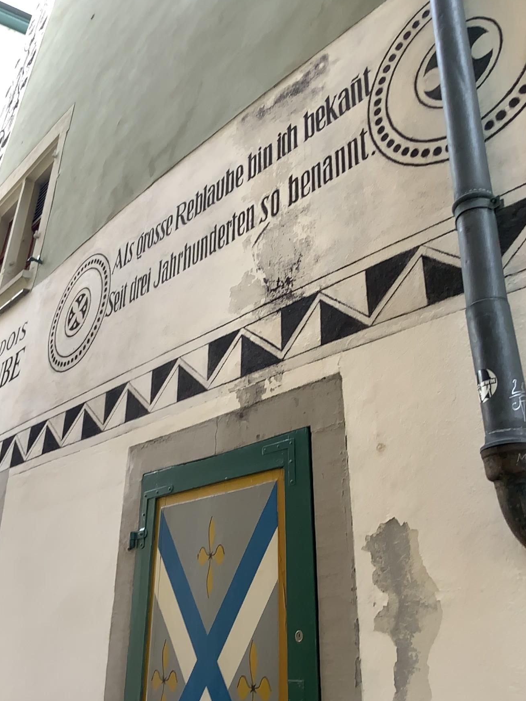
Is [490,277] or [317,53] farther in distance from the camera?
[317,53]

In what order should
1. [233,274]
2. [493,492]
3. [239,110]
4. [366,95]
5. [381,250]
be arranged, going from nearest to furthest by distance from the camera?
[493,492], [381,250], [366,95], [233,274], [239,110]

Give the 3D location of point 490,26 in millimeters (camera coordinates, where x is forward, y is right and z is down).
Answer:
(1955, 694, -990)

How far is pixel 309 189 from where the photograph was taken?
2.42m

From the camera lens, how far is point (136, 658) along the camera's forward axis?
2452mm

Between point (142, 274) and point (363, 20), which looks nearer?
point (363, 20)

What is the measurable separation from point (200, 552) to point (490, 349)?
1.31 m

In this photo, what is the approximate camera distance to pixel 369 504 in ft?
5.93

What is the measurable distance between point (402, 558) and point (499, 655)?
12.6 inches

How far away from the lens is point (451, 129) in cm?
181

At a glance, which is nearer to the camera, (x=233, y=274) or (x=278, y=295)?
(x=278, y=295)

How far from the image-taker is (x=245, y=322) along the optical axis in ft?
8.12

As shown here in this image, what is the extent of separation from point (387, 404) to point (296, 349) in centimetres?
46

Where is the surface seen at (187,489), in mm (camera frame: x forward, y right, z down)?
(2469, -287, 528)

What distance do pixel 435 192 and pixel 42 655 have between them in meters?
2.54

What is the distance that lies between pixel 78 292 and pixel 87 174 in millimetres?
1110

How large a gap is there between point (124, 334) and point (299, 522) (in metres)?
1.58

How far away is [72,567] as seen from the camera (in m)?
2.91

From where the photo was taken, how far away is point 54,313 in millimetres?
4013

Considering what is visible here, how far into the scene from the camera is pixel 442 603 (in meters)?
1.57

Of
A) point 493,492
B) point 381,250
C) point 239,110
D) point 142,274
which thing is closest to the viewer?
point 493,492

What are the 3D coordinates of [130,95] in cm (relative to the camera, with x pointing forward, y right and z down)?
(434, -90, -173)

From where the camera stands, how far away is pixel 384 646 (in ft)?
5.44
